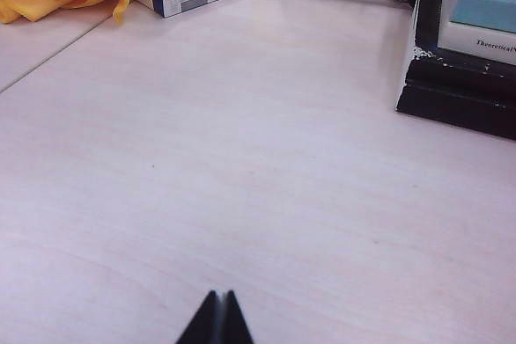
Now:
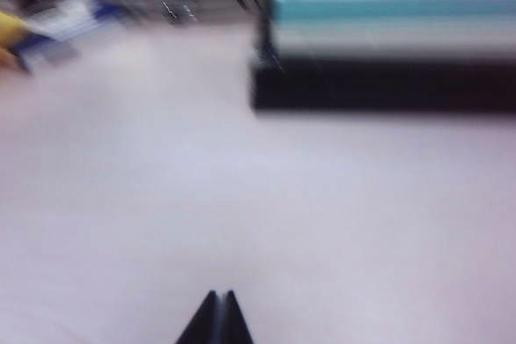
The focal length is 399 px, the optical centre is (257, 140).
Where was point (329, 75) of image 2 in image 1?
[495, 90]
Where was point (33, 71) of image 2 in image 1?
[164, 14]
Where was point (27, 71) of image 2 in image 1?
[159, 13]
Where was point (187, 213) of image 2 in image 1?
[329, 208]
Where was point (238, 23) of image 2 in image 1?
[372, 2]
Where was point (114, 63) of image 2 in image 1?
[245, 22]
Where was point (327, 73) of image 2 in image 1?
[493, 87]
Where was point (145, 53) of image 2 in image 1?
[275, 17]
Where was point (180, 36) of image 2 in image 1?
[311, 5]
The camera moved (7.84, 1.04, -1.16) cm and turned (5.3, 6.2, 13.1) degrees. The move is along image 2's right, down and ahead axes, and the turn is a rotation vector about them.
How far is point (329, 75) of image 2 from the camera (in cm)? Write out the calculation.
In image 1: (495, 90)
Lens distortion: small
Corrected for the turn = (495, 90) rotated by (-5.3, -6.2, -13.1) degrees = (426, 84)
Disparity in x = 426 - 329 = 97 px
Pixels from centre = 426 - 257 = 169 px
Depth = (focal length * move right - pixels from centre * move ahead) / disparity = (399 * 7.84 - 169 * (-1.16)) / 97 = (3128.16 - (-196.04)) / 97 = 3324.2 / 97 = 34.3 cm
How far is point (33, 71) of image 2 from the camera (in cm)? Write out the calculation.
In image 1: (164, 14)
Lens distortion: small
Corrected for the turn = (164, 14) rotated by (-5.3, -6.2, -13.1) degrees = (97, 79)
Disparity in x = 97 - 33 = 64 px
Pixels from centre = 97 - 257 = -160 px
Depth = (focal length * move right - pixels from centre * move ahead) / disparity = (399 * 7.84 - (-160) * (-1.16)) / 64 = (3128.16 - 185.6) / 64 = 2942.56 / 64 = 46.0 cm
